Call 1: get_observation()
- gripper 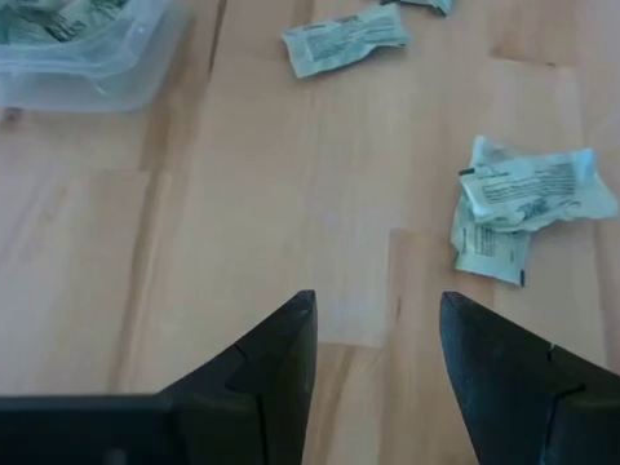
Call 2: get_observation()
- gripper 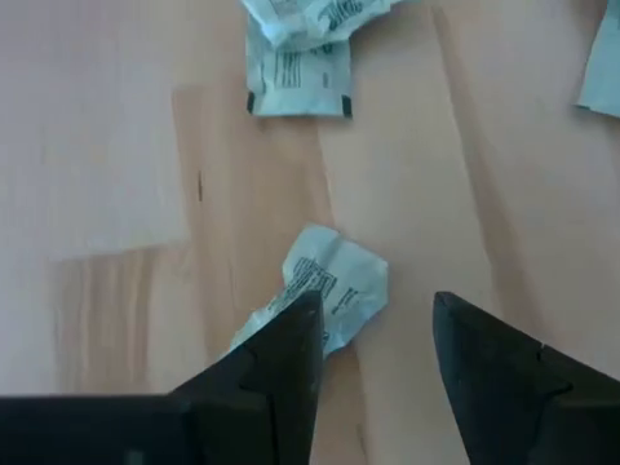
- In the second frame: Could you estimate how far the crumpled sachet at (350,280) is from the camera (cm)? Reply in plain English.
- Judging by eye, the crumpled sachet at (350,280) is 11.7cm from the camera.
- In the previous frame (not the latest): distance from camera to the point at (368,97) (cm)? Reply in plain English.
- The depth of the point at (368,97) is 18.9cm.
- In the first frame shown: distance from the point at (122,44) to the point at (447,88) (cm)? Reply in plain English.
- In the real scene, the point at (122,44) and the point at (447,88) are separated by 13.5cm, point to point.
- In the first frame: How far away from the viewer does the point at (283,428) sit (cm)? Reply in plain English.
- Relative to the camera, the point at (283,428) sits at a depth of 7.0cm.
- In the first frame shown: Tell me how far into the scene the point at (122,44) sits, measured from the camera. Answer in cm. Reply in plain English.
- The point at (122,44) has a depth from the camera of 15.2cm.
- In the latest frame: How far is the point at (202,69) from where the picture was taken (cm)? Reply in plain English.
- Relative to the camera, the point at (202,69) sits at a depth of 13.4cm.
